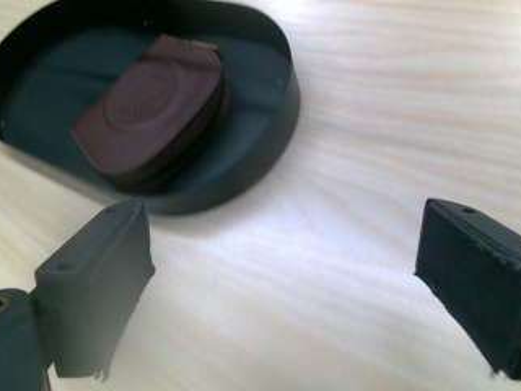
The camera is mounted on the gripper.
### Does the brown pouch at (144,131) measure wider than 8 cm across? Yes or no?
Yes

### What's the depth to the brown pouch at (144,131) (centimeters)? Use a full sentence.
The brown pouch at (144,131) sits 22.1 cm from the camera.

